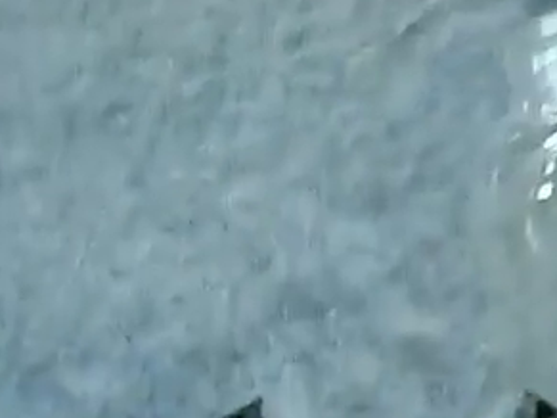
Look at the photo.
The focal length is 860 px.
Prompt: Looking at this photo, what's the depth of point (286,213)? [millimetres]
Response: It's 193 millimetres away.

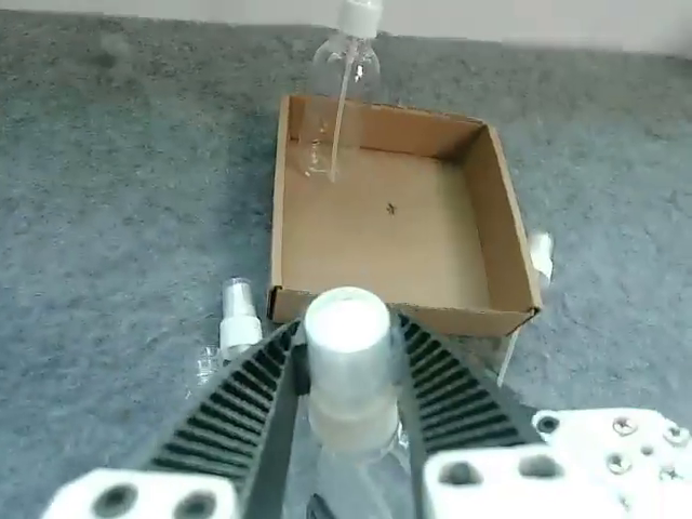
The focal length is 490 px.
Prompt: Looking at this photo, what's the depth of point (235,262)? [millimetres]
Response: It's 280 millimetres away.

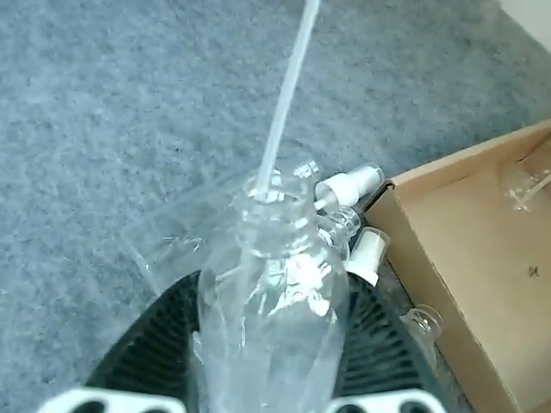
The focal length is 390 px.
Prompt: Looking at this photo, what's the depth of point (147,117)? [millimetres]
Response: It's 249 millimetres away.

